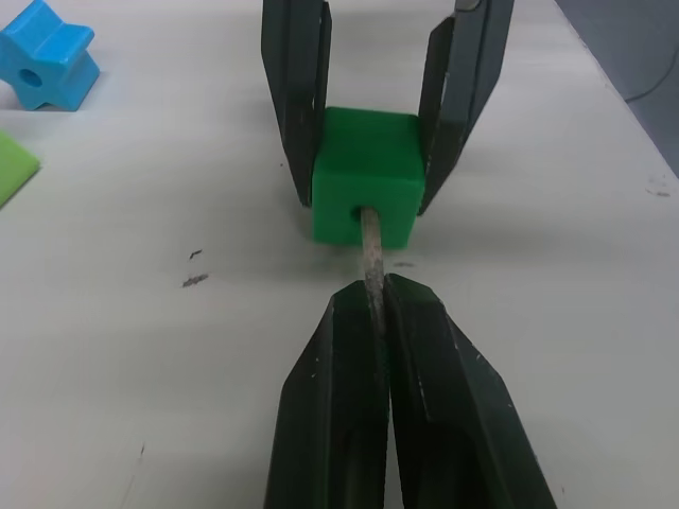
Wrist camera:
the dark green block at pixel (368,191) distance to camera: 107 mm
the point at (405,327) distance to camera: 72 mm
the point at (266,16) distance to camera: 100 mm
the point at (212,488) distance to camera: 92 mm
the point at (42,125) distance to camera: 166 mm
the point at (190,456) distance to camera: 96 mm
